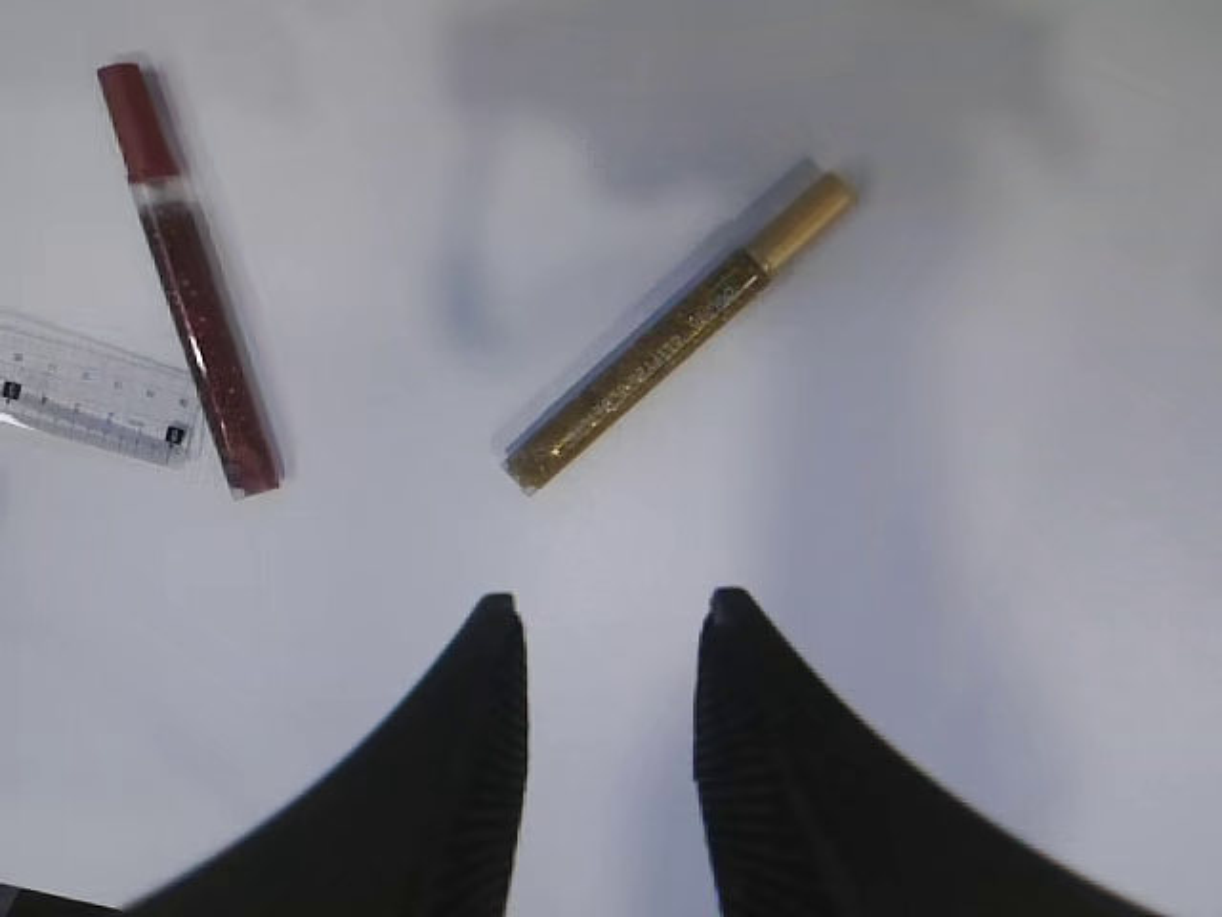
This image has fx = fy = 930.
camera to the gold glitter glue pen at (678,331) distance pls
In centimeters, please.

Roughly 27.6 cm.

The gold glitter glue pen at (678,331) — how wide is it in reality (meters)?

I'd say 0.014 m.

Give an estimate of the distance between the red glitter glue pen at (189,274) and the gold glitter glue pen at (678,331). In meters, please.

0.147 m or so.

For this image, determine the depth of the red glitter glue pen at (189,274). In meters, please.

0.283 m or so.

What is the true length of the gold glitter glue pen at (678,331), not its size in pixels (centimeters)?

close to 13.1 cm

